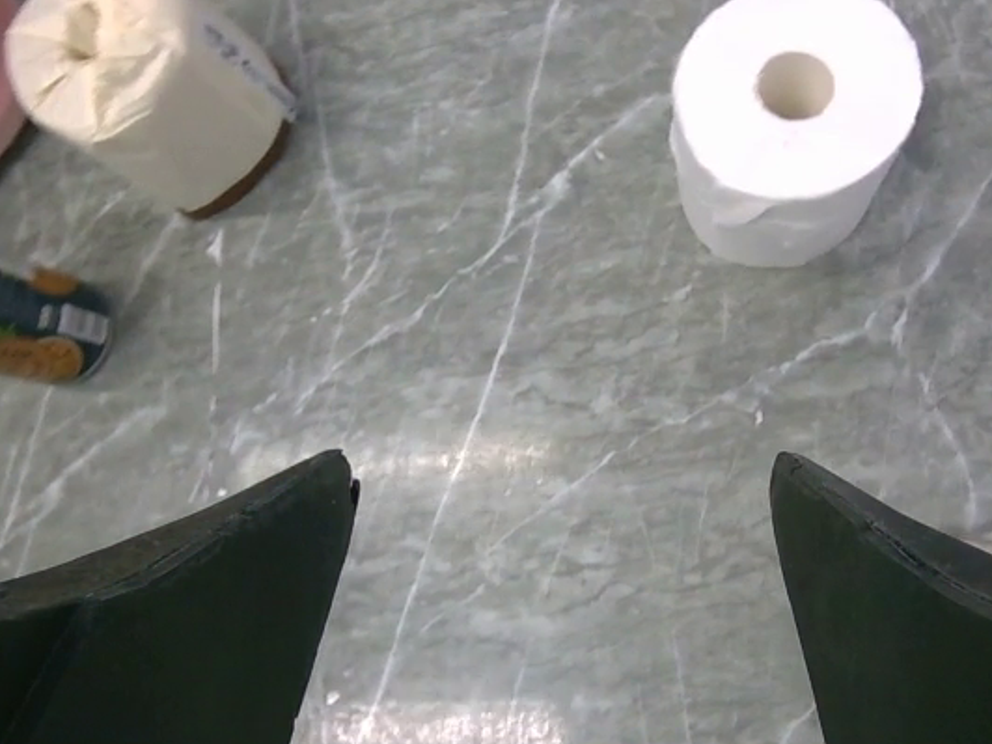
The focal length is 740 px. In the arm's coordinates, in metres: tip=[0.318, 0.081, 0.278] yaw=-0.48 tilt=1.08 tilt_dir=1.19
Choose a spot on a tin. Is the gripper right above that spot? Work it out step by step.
Tin: at (40, 325)
Spot straight below the gripper: (666, 507)
Offset right in the image ~ -0.364 m
Offset up in the image ~ 0.103 m
Image right, in the arm's axes = (cos(yaw), sin(yaw)) = (cos(-0.48), sin(-0.48)) = (0.887, -0.462)
Image up, in the arm's axes = (-sin(yaw), cos(yaw)) = (0.462, 0.887)
Move = offset right * image right + offset up * image up = -0.364 * (0.887, -0.462) + 0.103 * (0.462, 0.887) = (-0.275, 0.260) m
New position = tip + move = (0.318, 0.081) + (-0.275, 0.260) = (0.043, 0.341) m
Distance to move = sqrt((-0.275)**2 + 0.260**2) = 0.378 m
Lined up (within 0.02 m)? 0.378 >= 0.02, so no
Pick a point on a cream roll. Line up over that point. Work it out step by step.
Cream roll: at (142, 68)
Spot straight below the gripper: (666, 507)
Offset right in the image ~ -0.259 m
Offset up in the image ~ 0.221 m
Image right, in the arm's axes = (cos(yaw), sin(yaw)) = (cos(-0.48), sin(-0.48)) = (0.887, -0.462)
Image up, in the arm's axes = (-sin(yaw), cos(yaw)) = (0.462, 0.887)
Move = offset right * image right + offset up * image up = -0.259 * (0.887, -0.462) + 0.221 * (0.462, 0.887) = (-0.128, 0.316) m
New position = tip + move = (0.318, 0.081) + (-0.128, 0.316) = (0.190, 0.397) m
Distance to move = sqrt((-0.128)**2 + 0.316**2) = 0.341 m
Lined up before the move (within 0.02 m)? 0.341 >= 0.02, so no
